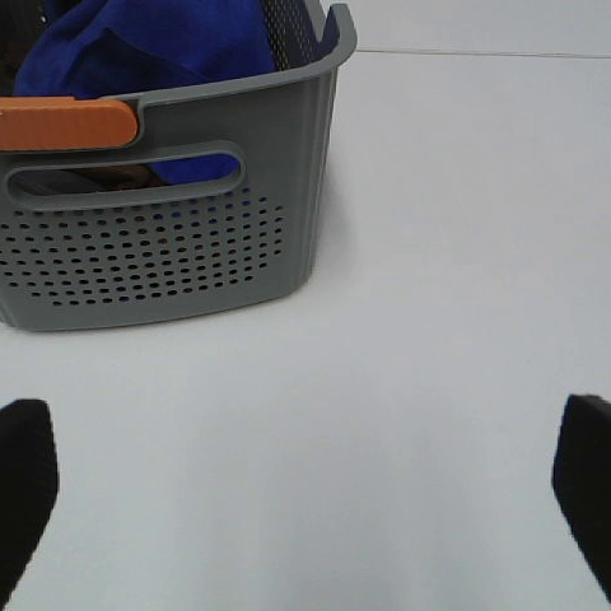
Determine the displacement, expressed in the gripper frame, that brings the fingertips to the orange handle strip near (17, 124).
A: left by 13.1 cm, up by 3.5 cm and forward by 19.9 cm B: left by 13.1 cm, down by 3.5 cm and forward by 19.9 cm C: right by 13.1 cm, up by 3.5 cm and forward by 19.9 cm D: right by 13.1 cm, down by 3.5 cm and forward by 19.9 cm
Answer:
A
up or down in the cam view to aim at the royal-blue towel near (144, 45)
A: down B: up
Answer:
B
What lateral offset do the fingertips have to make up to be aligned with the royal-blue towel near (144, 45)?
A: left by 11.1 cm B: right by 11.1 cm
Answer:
A
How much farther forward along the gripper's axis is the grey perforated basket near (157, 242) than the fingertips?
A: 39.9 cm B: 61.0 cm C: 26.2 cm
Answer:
C
